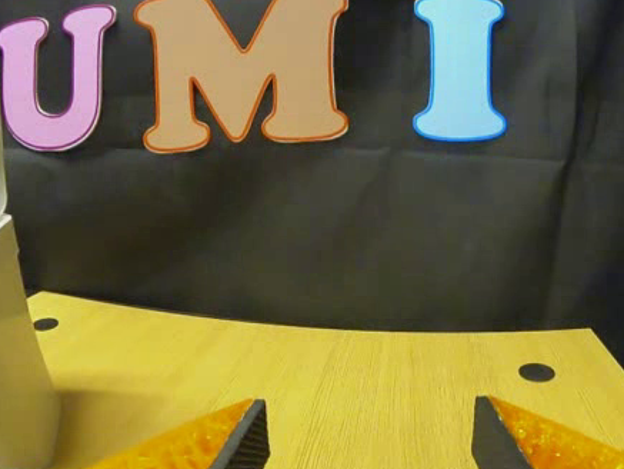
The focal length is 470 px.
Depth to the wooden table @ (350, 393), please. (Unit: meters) 0.564 m, roughly.
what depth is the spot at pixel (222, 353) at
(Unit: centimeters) Approximately 67.8 cm.
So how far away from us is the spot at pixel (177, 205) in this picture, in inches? Roughly 31.3 in from the viewpoint.
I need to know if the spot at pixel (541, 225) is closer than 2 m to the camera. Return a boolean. True
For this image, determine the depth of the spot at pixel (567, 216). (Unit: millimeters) Looks like 711 mm.
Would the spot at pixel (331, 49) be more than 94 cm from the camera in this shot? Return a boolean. False
